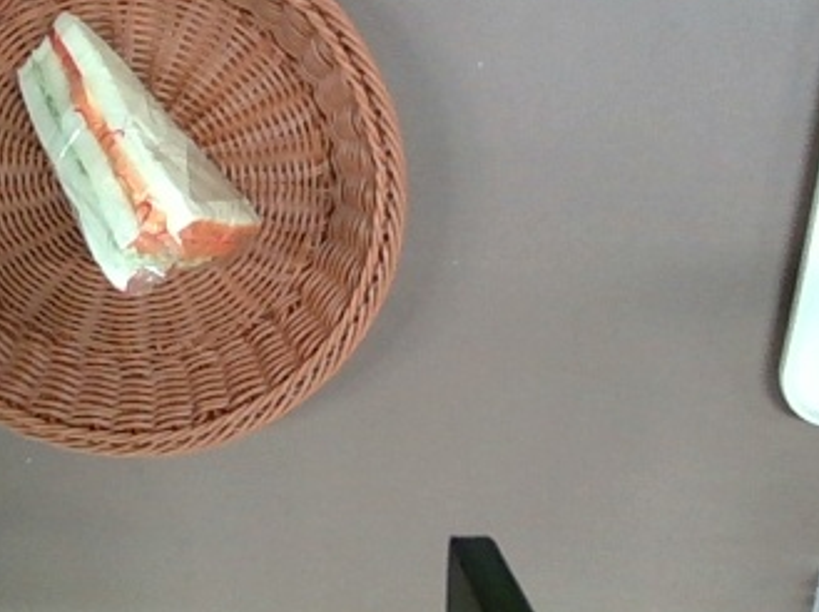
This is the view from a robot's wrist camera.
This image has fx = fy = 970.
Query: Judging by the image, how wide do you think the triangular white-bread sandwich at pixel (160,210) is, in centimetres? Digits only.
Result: 6.4
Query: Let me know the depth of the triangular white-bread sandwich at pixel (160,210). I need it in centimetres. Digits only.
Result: 46.3
